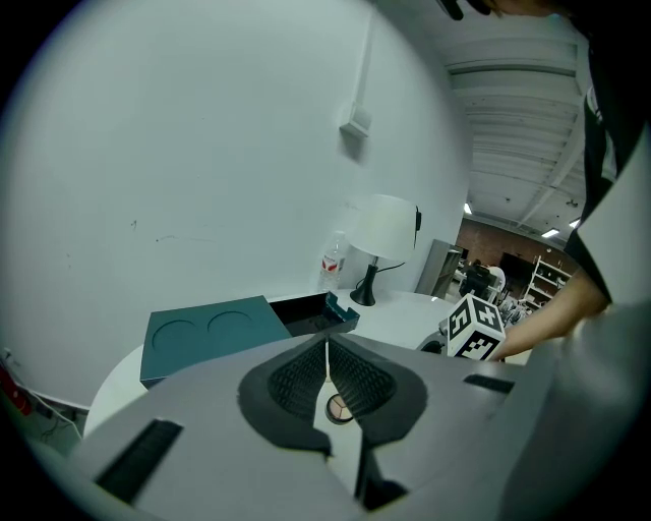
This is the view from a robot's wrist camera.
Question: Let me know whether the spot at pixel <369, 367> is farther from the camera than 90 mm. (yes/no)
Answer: No

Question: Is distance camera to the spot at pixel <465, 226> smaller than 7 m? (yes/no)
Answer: Yes

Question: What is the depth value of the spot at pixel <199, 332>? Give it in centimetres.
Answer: 20 cm

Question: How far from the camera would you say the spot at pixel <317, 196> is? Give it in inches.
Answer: 17 in

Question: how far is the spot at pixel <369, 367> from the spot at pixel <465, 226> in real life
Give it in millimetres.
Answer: 5701 mm

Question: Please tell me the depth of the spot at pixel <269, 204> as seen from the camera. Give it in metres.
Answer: 0.36 m

